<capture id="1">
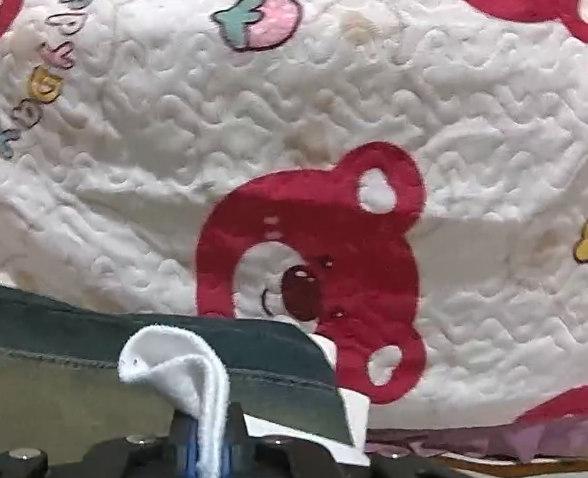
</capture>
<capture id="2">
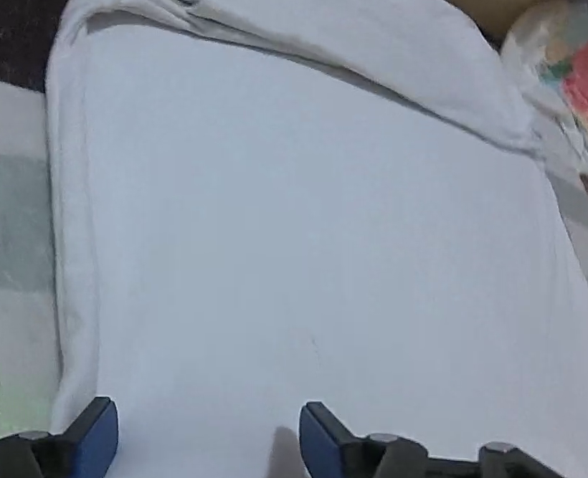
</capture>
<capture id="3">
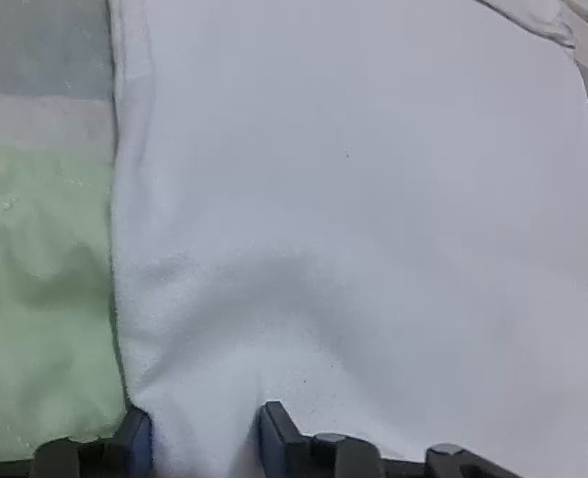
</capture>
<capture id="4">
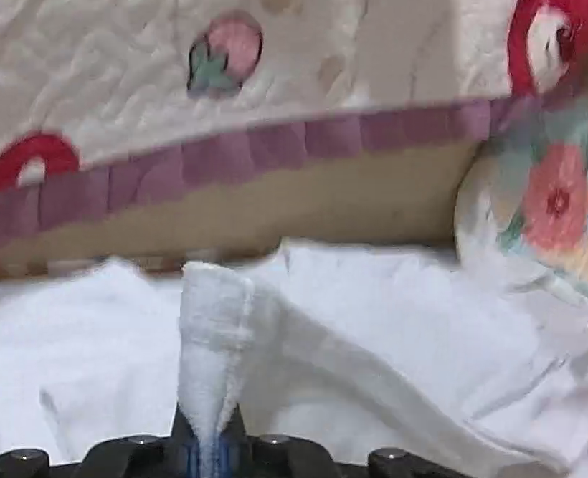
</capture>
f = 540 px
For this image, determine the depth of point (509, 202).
~681 millimeters
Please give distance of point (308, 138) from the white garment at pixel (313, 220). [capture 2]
~60 millimeters
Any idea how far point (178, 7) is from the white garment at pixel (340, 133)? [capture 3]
~102 millimeters
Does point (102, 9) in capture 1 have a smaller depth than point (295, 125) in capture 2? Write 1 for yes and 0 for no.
0
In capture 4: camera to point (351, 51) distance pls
~483 millimeters
